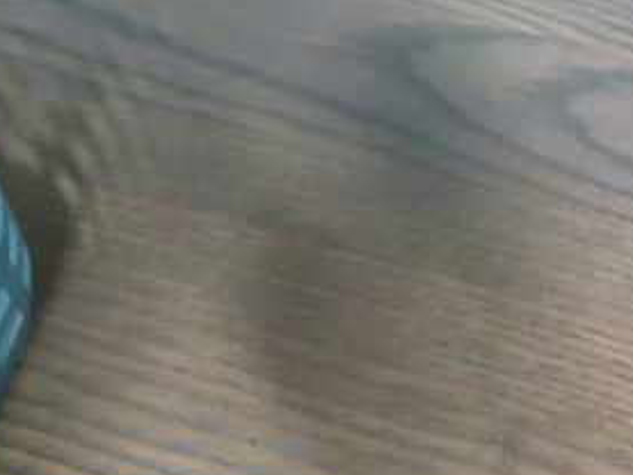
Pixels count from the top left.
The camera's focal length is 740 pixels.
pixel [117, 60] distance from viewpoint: 14.9 inches
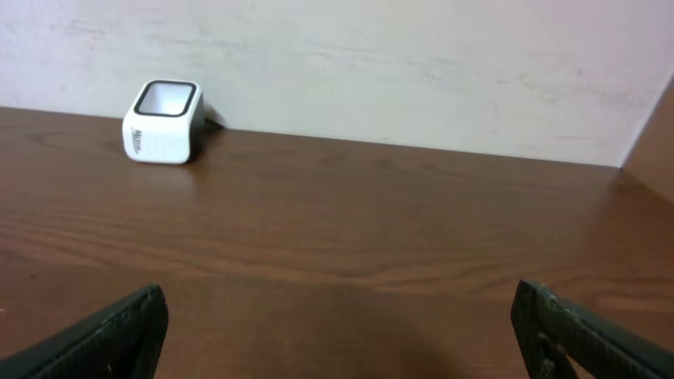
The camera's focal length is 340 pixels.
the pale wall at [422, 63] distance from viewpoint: 21.6 inches
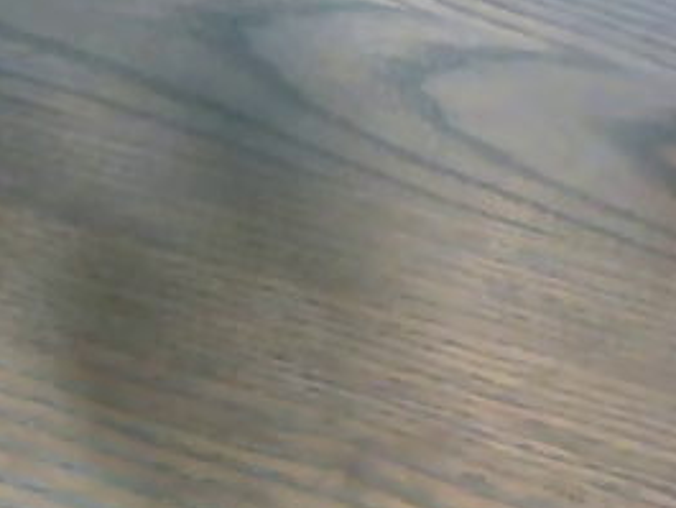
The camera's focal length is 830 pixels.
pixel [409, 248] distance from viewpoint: 14.5 inches
